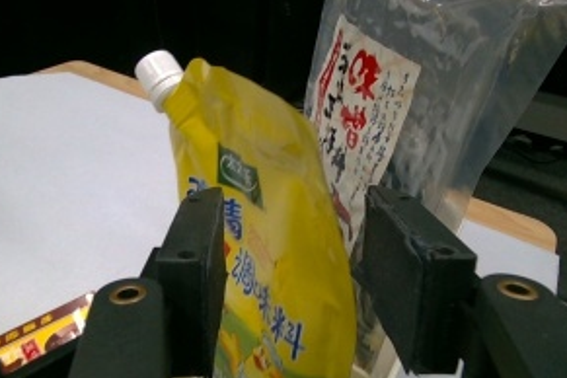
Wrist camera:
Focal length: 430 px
Across the image, toward the yellow pouch, which way does the cap @ x=160, y=71 need to go? Left or right?
Answer: right
Is the cap @ x=160, y=71 narrow enough for the jaws at an opening of 4cm? Yes or no?
Answer: yes
Using the yellow pouch as the origin, is the cap @ x=160, y=71 up or down along the image's vertical axis?
Answer: up
